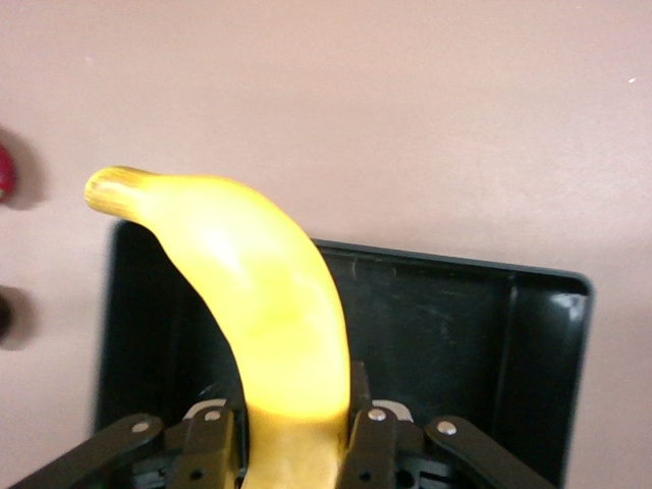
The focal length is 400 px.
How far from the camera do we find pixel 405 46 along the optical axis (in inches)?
13.60

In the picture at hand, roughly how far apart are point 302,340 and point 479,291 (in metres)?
0.273

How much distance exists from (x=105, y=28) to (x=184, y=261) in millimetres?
374

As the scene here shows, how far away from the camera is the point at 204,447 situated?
0.095 meters

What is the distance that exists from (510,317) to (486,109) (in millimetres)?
182

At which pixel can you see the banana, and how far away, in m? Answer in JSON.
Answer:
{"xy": [256, 307], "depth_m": 0.107}

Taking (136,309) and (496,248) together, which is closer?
(136,309)

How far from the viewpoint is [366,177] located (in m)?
0.351

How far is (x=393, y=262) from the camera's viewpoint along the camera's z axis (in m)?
0.349

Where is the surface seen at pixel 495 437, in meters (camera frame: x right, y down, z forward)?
(0.145, 0.165, 0.342)

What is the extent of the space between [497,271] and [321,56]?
23.8 cm

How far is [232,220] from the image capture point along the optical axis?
108 mm

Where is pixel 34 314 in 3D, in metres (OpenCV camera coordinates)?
(-0.288, 0.064, 0.382)

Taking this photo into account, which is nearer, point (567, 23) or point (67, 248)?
point (567, 23)

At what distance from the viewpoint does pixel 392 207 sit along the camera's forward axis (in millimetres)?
349

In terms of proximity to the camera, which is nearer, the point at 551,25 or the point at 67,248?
the point at 551,25

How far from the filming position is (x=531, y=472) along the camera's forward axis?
3.66 inches

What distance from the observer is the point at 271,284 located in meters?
0.106
